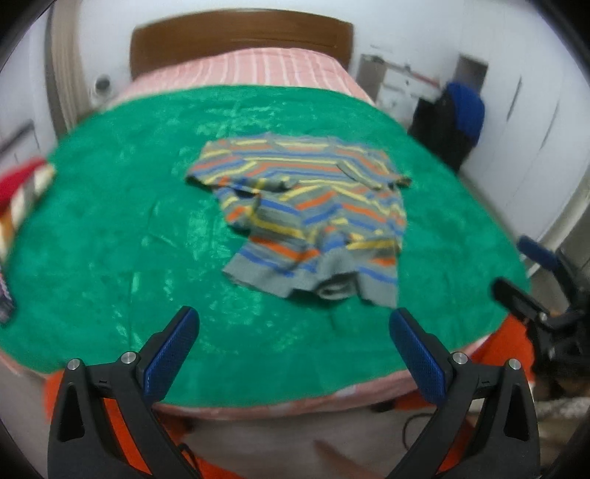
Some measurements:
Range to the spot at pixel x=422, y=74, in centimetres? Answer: 149.0 cm
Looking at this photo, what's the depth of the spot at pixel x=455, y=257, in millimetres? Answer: 334 mm
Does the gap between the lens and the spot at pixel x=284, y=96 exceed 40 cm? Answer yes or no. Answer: yes
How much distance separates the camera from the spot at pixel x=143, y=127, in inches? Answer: 21.1 in
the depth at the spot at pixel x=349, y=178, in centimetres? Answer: 43.7 cm
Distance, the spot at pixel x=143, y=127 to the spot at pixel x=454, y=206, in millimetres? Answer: 911 mm
